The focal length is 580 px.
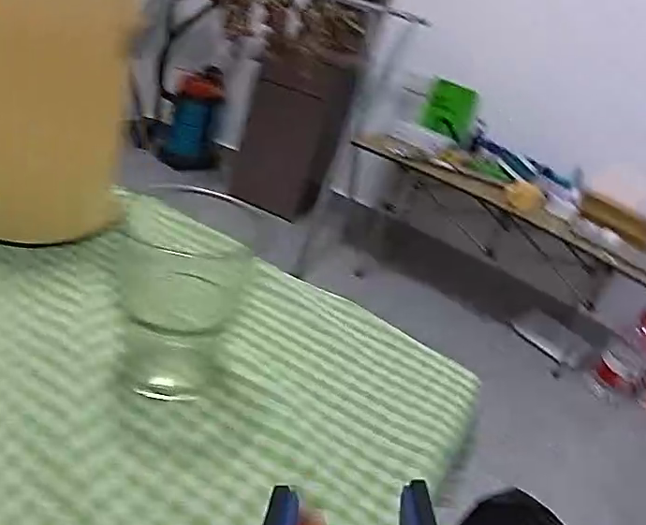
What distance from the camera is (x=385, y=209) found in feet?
8.110

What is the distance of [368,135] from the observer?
2.054m

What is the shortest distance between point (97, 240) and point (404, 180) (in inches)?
77.66

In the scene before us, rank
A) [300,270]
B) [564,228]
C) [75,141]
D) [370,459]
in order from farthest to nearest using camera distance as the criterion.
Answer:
[300,270]
[564,228]
[75,141]
[370,459]

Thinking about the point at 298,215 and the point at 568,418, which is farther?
the point at 298,215

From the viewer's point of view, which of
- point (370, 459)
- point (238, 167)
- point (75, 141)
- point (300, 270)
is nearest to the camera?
point (370, 459)

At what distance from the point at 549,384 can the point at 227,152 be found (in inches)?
70.45

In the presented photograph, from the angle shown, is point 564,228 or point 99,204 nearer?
point 99,204

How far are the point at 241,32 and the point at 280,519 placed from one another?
6.472ft

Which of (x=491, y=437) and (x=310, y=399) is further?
(x=491, y=437)

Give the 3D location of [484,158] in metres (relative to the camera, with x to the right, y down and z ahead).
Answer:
(0.603, -0.407, 2.104)

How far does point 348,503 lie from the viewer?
28.5 centimetres

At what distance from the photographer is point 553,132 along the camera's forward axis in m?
2.071

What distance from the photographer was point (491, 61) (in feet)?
6.868

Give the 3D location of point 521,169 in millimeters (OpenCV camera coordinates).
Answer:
(731, -363, 2042)

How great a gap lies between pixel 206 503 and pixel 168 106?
274.0cm

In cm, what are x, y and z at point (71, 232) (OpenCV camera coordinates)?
(-20.4, -3.0, 43.9)

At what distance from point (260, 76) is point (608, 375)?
5.614 ft

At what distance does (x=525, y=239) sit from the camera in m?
2.175

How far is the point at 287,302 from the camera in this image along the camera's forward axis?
1.457ft

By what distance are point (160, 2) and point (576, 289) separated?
89.55 inches

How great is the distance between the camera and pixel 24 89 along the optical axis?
0.369 meters

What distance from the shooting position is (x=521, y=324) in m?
2.072
